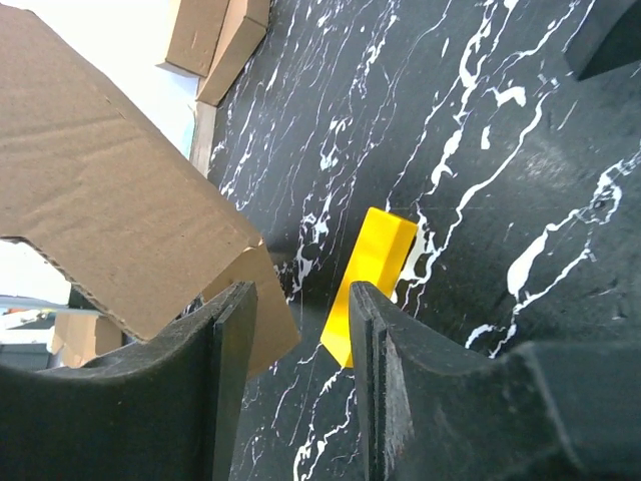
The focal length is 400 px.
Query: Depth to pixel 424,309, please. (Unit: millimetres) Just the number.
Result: 196
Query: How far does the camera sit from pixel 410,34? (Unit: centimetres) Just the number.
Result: 24.6
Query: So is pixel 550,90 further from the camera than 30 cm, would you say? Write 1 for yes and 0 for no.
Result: 0
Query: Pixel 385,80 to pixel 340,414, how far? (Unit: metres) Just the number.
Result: 0.213
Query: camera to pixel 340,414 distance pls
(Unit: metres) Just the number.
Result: 0.234
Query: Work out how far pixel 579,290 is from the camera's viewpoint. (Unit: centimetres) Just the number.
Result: 13.8
